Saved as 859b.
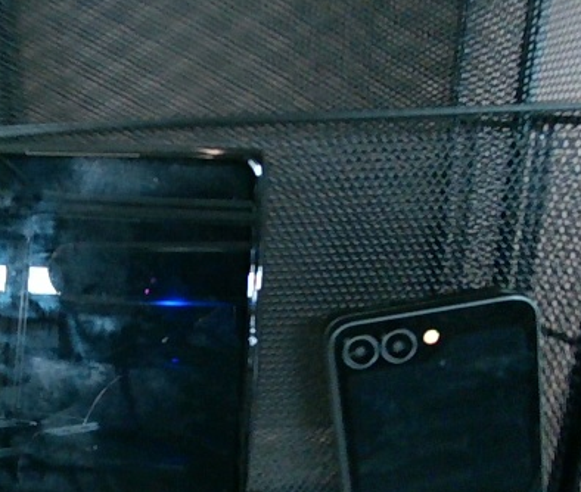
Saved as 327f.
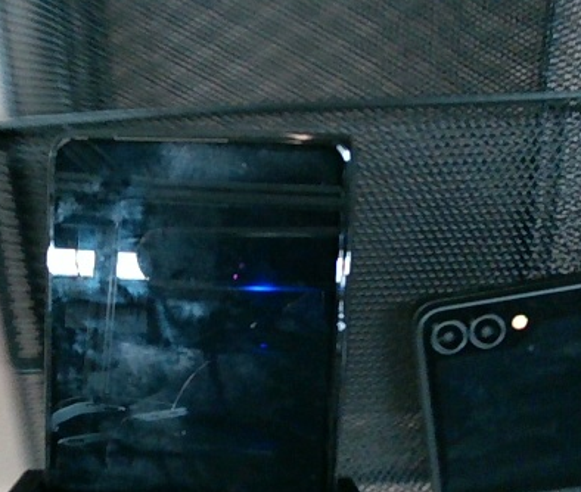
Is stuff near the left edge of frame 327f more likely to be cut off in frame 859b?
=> yes
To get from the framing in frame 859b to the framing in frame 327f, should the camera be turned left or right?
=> left
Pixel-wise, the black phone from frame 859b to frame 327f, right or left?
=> right
